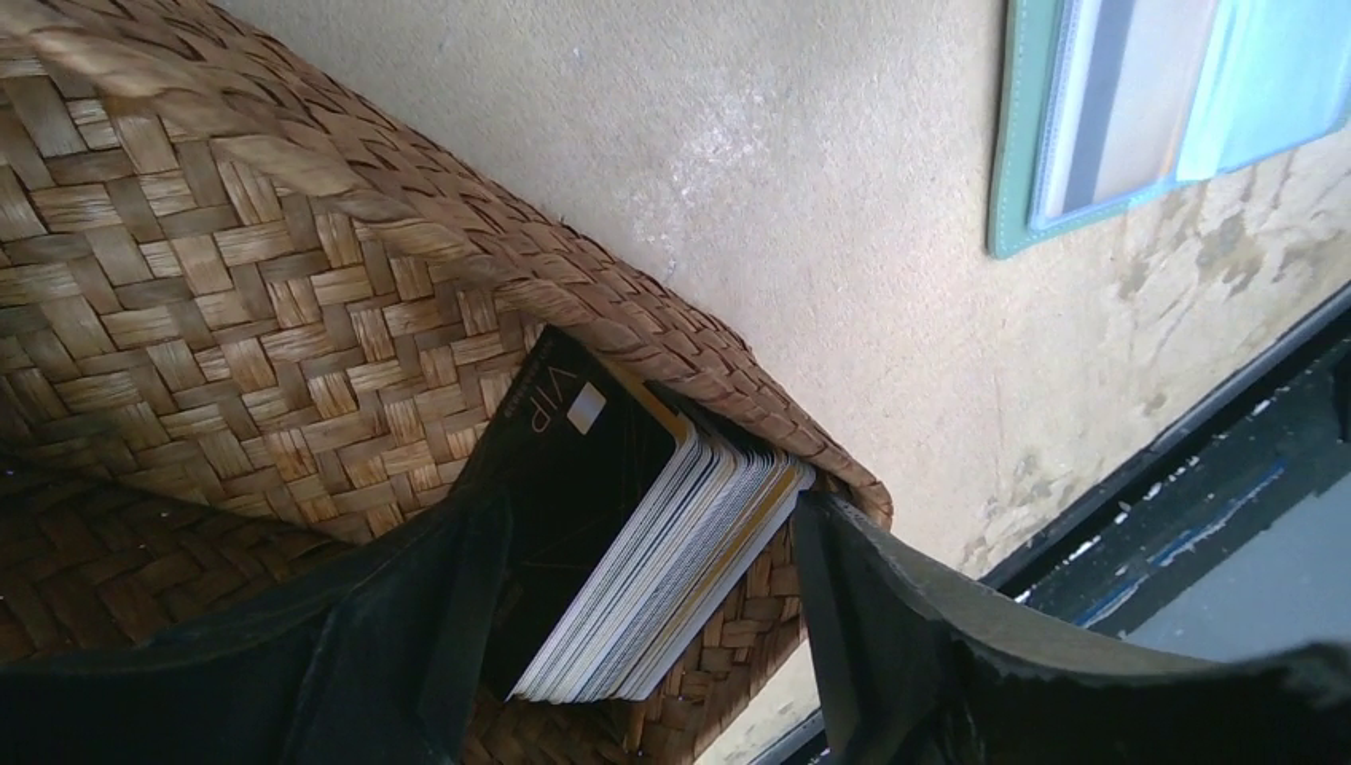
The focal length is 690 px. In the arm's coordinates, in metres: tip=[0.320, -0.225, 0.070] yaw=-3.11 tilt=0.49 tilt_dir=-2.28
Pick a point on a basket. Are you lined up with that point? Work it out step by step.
Basket: at (284, 287)
Going straight down, the gripper lands at: (636, 472)
Error right in the picture ≈ -0.069 m
Error up in the picture ≈ 0.037 m
Picture right, in the arm's axes = (cos(yaw), sin(yaw)) = (cos(-3.11), sin(-3.11)) = (-1.000, -0.032)
Picture up, in the arm's axes = (-sin(yaw), cos(yaw)) = (0.032, -1.000)
Move = error right × picture right + error up × picture up = -0.069 × (-1.000, -0.032) + 0.037 × (0.032, -1.000) = (0.070, -0.035) m
Target = tip + move = (0.320, -0.225) + (0.070, -0.035) = (0.390, -0.260) m
Length of the move = √(0.070² + (-0.035)²) = 0.078 m
Lined up (within 0.02 m)? 0.078 ≥ 0.02, so no
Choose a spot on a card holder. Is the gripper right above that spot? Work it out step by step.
Card holder: at (1160, 88)
Going straight down, the gripper lands at: (636, 472)
Error right in the picture ≈ 0.182 m
Error up in the picture ≈ 0.075 m
Picture right, in the arm's axes = (cos(yaw), sin(yaw)) = (cos(-3.11), sin(-3.11)) = (-1.000, -0.032)
Picture up, in the arm's axes = (-sin(yaw), cos(yaw)) = (0.032, -1.000)
Move = error right × picture right + error up × picture up = 0.182 × (-1.000, -0.032) + 0.075 × (0.032, -1.000) = (-0.180, -0.081) m
Target = tip + move = (0.320, -0.225) + (-0.180, -0.081) = (0.140, -0.306) m
Length of the move = √((-0.180)² + (-0.081)²) = 0.197 m
Lined up (within 0.02 m)? 0.197 ≥ 0.02, so no
